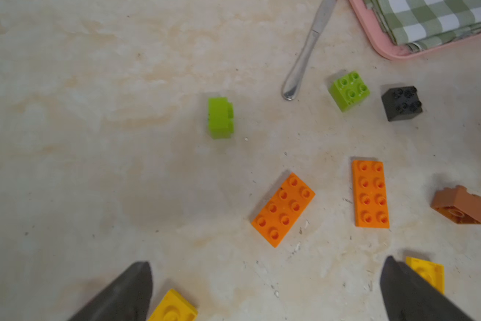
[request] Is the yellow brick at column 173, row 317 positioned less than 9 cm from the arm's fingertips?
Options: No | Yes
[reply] No
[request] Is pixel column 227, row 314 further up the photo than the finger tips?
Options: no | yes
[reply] no
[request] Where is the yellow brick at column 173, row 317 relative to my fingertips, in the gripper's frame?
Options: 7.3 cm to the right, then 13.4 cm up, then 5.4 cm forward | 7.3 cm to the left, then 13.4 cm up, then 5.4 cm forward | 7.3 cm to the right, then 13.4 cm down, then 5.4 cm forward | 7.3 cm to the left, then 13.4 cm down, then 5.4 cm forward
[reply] 7.3 cm to the left, then 13.4 cm down, then 5.4 cm forward
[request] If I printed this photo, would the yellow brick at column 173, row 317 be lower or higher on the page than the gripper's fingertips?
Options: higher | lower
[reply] lower
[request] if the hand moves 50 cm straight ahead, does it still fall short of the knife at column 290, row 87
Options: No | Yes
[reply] No
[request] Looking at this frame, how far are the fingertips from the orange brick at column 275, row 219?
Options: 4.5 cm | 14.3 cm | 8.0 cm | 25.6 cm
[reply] 14.3 cm
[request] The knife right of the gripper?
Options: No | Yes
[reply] Yes
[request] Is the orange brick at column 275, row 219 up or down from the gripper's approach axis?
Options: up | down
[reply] down
